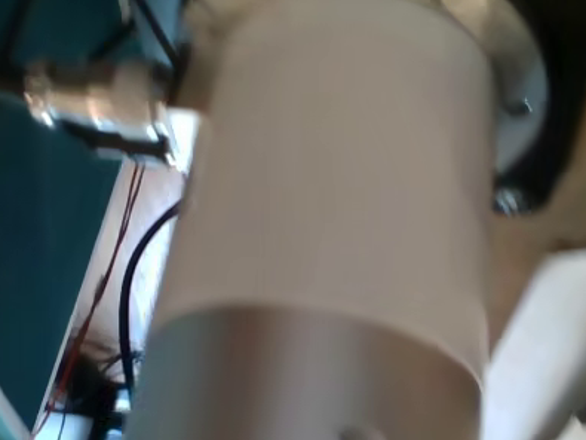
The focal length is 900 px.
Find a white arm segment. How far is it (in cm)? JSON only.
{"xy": [330, 333], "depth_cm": 20.2}
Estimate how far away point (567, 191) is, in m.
0.345
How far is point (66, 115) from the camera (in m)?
0.293
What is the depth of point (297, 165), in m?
0.228
